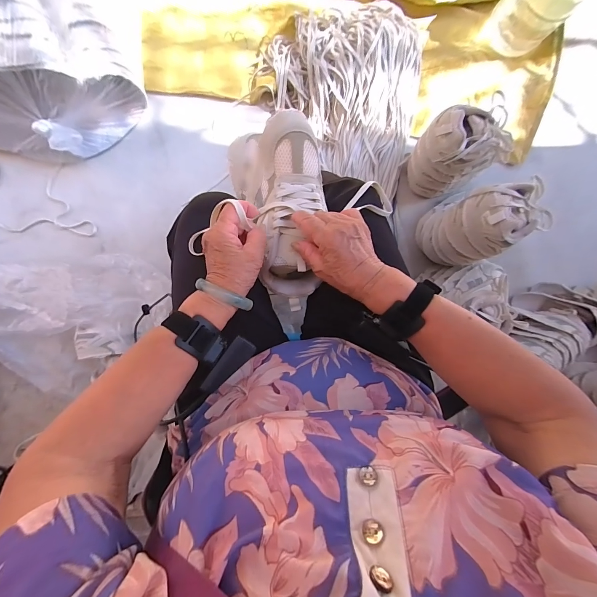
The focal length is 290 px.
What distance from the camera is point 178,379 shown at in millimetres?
285

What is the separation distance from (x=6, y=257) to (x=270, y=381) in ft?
2.746

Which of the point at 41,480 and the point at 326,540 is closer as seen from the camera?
the point at 326,540

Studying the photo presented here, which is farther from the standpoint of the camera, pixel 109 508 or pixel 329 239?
pixel 329 239

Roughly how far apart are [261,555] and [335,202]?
388mm

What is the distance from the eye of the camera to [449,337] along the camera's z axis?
0.911ft

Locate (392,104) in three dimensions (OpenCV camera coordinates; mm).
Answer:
(243, -503, 749)

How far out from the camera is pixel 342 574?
15.3cm

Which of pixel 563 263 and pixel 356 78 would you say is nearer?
pixel 356 78

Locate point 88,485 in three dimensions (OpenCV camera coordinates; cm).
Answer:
(-15.6, 13.8, 21.4)

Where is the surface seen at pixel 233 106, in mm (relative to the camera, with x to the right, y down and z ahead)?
(-166, -488, 737)

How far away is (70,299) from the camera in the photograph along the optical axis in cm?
60.5

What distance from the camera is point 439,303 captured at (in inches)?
11.48

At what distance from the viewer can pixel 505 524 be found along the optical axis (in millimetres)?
178

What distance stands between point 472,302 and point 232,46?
86.2 centimetres

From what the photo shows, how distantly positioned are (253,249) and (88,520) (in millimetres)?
252

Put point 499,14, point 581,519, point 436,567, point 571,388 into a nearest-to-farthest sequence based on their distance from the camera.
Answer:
1. point 436,567
2. point 581,519
3. point 571,388
4. point 499,14

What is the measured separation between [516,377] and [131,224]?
836 millimetres

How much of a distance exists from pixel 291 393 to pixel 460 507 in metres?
0.159

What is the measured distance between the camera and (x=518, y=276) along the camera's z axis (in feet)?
2.833

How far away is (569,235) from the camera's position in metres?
0.951

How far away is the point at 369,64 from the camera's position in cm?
68.4

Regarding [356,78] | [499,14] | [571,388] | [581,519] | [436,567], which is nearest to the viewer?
[436,567]
